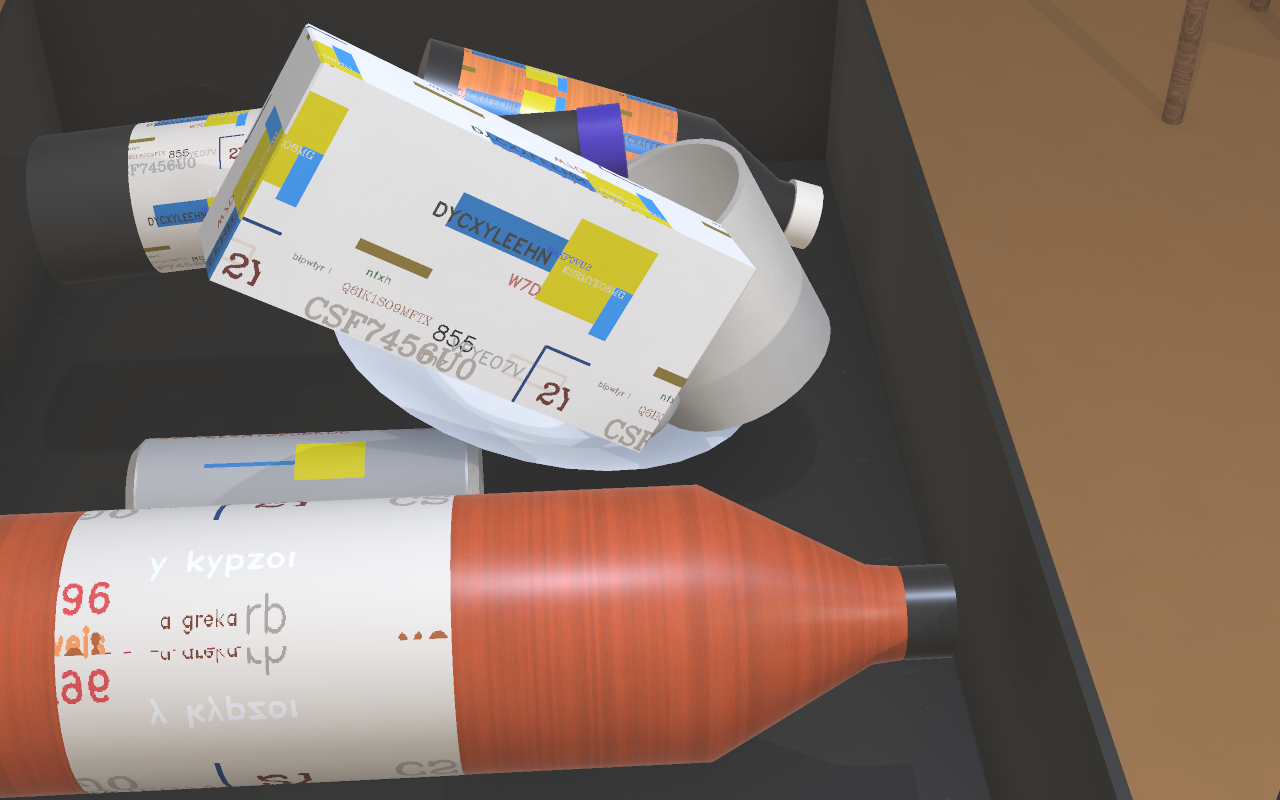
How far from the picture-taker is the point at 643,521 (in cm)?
54.7

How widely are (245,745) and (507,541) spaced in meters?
0.10

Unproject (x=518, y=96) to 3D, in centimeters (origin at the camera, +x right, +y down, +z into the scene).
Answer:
(-5.2, -13.1, 77.7)

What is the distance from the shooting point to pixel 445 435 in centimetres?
69.9

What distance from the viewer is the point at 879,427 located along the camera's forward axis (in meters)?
0.78

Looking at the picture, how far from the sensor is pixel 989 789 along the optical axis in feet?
2.08

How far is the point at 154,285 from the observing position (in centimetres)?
86.3

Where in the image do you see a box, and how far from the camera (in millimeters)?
(469, 244), 592 millimeters

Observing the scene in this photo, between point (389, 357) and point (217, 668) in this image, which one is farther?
point (389, 357)

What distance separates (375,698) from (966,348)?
249mm

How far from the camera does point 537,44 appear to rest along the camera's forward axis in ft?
2.95

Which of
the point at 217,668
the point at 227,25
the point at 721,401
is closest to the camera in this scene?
the point at 217,668

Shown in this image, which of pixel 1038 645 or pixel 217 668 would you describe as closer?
pixel 217 668

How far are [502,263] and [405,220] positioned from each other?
37 mm

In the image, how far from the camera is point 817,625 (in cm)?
55.0

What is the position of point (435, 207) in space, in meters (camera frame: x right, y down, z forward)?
(-0.066, -0.062, 0.582)

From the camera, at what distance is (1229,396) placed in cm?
197.5

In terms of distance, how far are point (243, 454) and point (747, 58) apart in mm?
359
